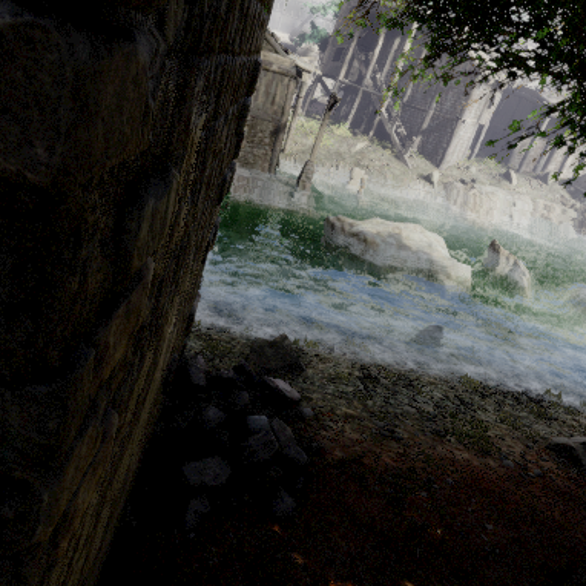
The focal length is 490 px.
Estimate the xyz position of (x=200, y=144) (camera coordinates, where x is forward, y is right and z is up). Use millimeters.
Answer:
(3131, -609, 934)

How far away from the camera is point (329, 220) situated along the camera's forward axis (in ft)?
76.6

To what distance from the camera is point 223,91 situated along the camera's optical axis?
355 cm

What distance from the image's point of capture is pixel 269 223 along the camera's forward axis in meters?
25.0

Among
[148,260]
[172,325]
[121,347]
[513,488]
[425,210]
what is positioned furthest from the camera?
[425,210]

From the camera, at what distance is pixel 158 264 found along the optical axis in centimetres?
270

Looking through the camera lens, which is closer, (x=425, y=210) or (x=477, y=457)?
(x=477, y=457)

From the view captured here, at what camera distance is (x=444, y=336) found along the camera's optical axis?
17.6m

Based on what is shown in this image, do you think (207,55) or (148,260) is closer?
(148,260)

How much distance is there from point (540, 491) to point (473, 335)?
35.2ft

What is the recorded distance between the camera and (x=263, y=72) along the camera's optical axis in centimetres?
2762

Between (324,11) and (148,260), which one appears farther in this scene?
(324,11)

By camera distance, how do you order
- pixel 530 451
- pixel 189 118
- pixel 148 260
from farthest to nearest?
pixel 530 451 → pixel 189 118 → pixel 148 260

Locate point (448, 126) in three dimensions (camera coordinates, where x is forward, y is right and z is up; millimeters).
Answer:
(38827, 10774, 11900)

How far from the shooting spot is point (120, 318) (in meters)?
1.84

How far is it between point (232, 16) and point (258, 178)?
83.5 feet

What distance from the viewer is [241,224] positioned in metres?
23.7

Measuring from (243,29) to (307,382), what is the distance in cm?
794

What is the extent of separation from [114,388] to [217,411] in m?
4.86

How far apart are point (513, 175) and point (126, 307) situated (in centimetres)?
4320

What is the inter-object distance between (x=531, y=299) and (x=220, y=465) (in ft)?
71.0

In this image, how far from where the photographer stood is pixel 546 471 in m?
9.30
